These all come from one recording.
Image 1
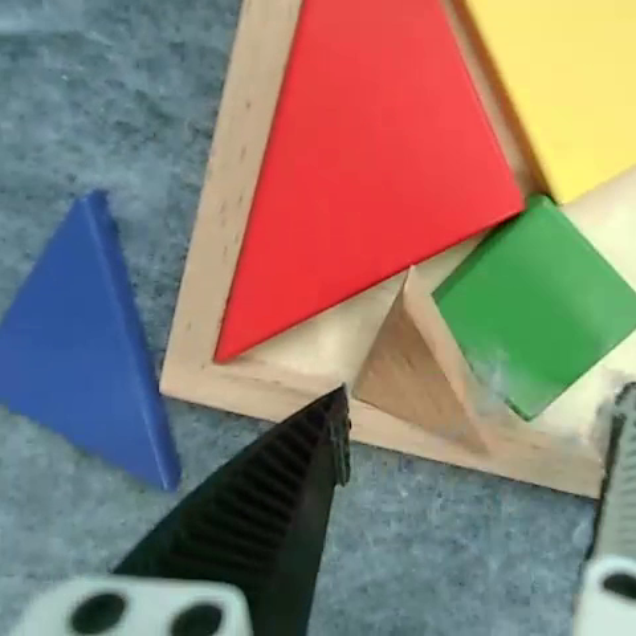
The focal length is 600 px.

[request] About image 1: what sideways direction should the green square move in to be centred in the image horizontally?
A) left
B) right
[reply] A
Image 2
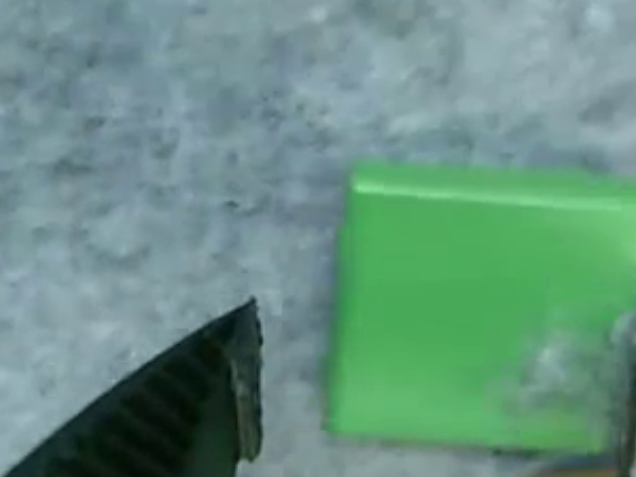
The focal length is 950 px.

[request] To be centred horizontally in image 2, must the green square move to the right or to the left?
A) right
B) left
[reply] B
